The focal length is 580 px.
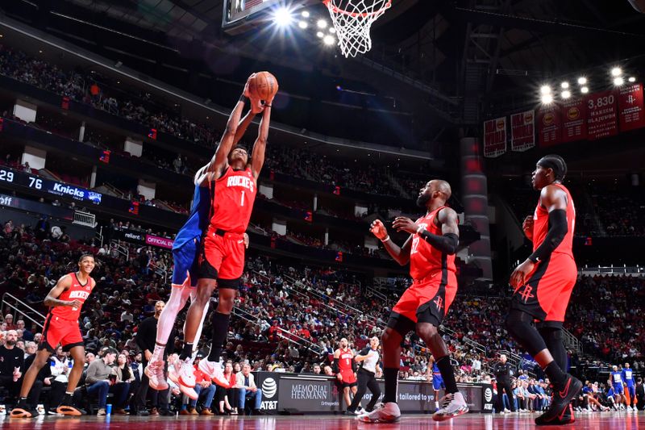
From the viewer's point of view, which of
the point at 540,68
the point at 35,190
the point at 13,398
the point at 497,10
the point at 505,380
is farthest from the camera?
the point at 540,68

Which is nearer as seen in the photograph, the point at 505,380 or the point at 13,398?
the point at 13,398

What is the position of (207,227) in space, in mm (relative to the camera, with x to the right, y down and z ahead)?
(-983, 104, 4980)

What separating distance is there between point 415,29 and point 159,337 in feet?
96.2

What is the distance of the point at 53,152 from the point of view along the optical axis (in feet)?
83.0

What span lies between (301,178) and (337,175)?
151 inches

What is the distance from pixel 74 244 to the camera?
20516mm

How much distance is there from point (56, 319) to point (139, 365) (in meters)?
3.16

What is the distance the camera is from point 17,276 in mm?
15641

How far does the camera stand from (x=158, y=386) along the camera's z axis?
4953 mm

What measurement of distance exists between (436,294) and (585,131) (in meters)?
28.4

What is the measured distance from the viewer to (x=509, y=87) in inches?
1431

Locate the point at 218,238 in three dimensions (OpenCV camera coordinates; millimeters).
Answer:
(-864, 195, 4852)

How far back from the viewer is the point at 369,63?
28.9m

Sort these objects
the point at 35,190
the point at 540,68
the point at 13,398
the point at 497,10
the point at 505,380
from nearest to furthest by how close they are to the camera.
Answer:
the point at 13,398 < the point at 505,380 < the point at 35,190 < the point at 497,10 < the point at 540,68

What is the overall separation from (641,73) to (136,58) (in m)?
25.6

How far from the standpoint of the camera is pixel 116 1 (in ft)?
94.3

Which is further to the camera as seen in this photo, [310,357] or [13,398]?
[310,357]

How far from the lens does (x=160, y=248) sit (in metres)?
25.2

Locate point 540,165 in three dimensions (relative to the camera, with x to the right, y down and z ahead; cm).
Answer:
(190, -43, 506)

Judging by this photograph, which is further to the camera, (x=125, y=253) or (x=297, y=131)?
(x=297, y=131)

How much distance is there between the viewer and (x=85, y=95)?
2578cm

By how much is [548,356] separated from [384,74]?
2653 centimetres
